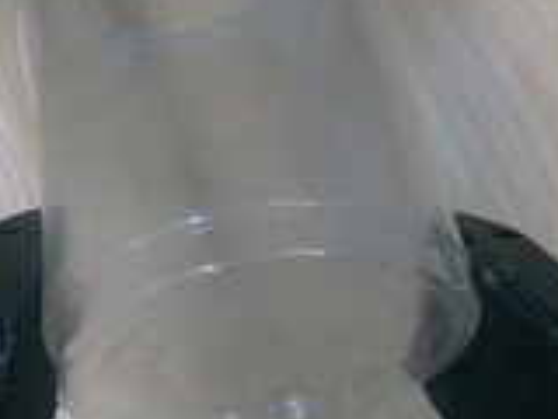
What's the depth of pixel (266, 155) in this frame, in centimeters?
About 7.7 cm from the camera.
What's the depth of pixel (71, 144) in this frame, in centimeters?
About 8.3 cm from the camera.
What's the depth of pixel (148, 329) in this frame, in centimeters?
About 7.5 cm from the camera.
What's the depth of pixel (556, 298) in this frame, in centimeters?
About 8.2 cm from the camera.
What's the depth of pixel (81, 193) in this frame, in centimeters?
About 8.0 cm from the camera.
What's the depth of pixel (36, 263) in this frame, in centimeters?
About 8.3 cm from the camera.
